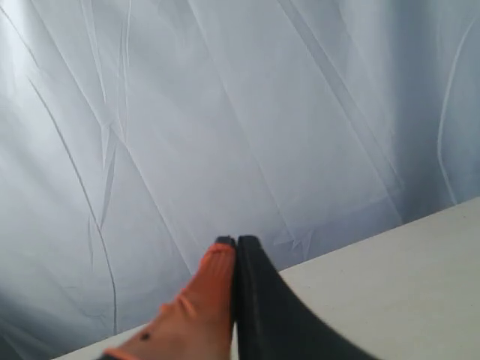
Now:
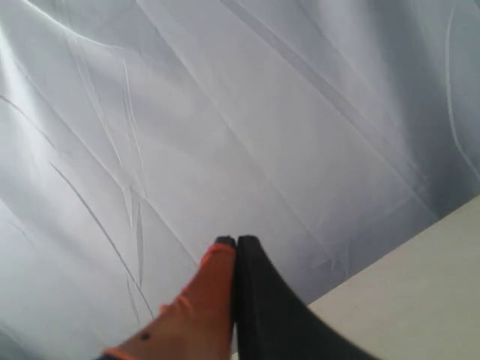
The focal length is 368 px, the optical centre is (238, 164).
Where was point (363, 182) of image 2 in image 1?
[342, 174]
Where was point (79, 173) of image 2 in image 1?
[59, 100]
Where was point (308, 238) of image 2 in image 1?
[277, 216]
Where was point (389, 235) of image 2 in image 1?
[354, 229]
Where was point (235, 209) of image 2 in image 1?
[212, 173]
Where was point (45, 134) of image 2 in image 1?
[30, 51]
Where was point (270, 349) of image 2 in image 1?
on the gripper
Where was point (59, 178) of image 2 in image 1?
[37, 101]
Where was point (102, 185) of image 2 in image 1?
[81, 118]
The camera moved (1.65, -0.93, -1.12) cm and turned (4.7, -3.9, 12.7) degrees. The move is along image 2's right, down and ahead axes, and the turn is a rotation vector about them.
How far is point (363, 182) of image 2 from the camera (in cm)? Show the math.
In image 1: (342, 174)
Lens distortion: small
With the camera's turn undone = (342, 174) rotated by (-4.7, 3.9, -12.7) degrees = (373, 178)
Parallax in x = 373 − 363 = 10 px
Pixels from centre = 373 − 238 = 135 px
Depth = (focal length × move right − pixels from centre × move ahead) / parallax = (368 × 1.65 − 135 × (-1.12)) / 10 = (607.2 − (-151.2)) / 10 = 758.4 / 10 = 75.8 cm
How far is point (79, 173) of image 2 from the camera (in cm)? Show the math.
In image 1: (59, 100)
Lens distortion: small
With the camera's turn undone = (59, 100) rotated by (-4.7, 3.9, -12.7) degrees = (84, 169)
Parallax in x = 84 − 79 = 5 px, too small to triangulate
Depth ≈ 84.6 cm
